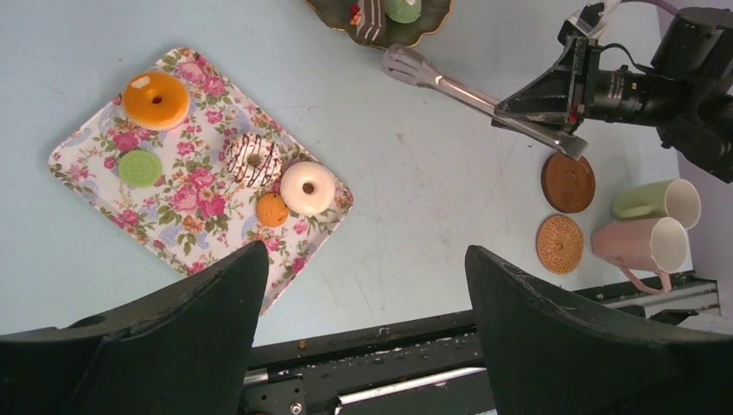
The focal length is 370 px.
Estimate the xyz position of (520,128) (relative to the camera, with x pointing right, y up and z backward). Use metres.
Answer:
(0.182, 0.096, -0.443)

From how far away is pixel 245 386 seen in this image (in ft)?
1.480

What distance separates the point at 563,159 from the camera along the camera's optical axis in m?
0.634

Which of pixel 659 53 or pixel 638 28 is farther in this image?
pixel 638 28

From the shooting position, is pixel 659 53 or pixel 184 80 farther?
pixel 184 80

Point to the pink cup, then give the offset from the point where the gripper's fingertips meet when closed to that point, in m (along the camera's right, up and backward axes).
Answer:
[641,244], offset (0.415, -0.036, -0.407)

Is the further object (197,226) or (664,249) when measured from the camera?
(664,249)

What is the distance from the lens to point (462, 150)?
582 millimetres

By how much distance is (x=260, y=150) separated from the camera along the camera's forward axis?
17.82 inches

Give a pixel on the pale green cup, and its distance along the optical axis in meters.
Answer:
(658,201), 0.576 meters

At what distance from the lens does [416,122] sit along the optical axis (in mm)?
560

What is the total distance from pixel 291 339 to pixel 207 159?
0.826ft

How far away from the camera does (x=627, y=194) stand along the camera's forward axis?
2.095 feet

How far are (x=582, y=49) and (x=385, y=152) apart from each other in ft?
0.886

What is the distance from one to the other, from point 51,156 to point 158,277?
0.570ft

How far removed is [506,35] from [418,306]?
473mm

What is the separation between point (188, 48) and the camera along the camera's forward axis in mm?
458

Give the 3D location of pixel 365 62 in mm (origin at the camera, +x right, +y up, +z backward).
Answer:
(-6, 213, -542)

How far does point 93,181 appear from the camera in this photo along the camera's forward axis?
1.383ft
